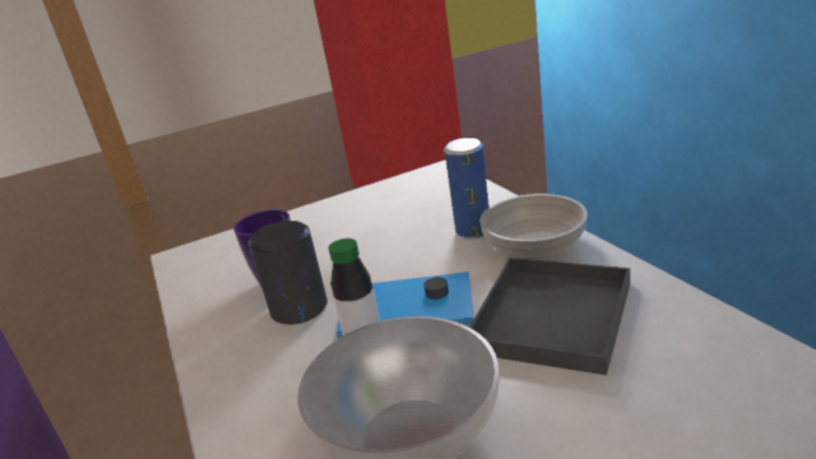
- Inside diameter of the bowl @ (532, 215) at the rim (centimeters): 12.9 cm
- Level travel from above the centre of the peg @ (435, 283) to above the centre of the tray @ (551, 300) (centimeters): 14.1 cm
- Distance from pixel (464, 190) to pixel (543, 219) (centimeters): 12.2 cm
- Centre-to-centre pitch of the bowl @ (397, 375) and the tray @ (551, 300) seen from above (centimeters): 22.3 cm
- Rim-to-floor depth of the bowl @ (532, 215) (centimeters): 4.3 cm
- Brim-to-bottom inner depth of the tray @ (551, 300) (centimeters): 1.8 cm
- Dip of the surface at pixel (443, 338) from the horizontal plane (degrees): 74 deg
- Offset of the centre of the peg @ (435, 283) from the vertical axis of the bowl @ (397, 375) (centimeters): 22.1 cm
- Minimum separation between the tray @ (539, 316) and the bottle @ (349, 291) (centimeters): 8.9 cm
